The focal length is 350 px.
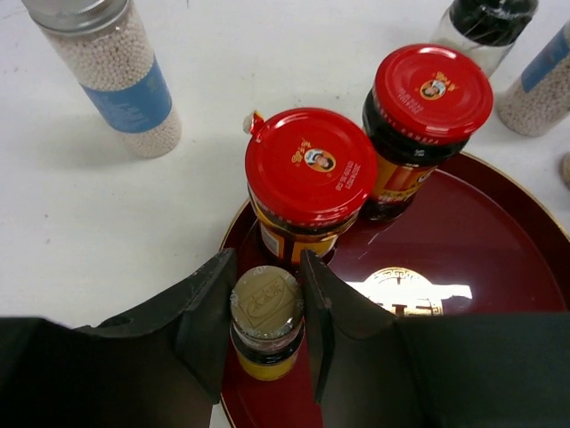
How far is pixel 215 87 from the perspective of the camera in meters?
0.360

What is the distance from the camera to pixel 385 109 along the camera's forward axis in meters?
0.189

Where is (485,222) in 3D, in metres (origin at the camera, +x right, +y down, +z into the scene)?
(0.186, 0.003, 0.310)

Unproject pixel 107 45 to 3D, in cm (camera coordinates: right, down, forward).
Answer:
(-10.6, -10.7, 21.3)

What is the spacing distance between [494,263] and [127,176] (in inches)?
13.22

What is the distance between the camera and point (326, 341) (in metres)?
0.068

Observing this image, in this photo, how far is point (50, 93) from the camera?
0.351 metres

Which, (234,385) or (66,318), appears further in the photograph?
(66,318)

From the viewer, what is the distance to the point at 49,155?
326mm

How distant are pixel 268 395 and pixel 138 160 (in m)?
0.235

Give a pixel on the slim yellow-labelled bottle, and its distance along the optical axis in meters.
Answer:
(264, 307), 0.127 meters

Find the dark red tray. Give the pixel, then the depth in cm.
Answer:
[499,259], 29.8 cm

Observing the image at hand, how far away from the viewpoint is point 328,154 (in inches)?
6.82

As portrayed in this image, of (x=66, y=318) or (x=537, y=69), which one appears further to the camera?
(x=537, y=69)

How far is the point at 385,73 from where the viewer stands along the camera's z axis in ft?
0.639

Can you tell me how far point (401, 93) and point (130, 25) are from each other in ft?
0.563

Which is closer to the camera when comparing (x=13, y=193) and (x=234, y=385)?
(x=234, y=385)

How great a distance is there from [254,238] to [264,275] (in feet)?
0.515

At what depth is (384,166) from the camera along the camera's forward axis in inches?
8.86
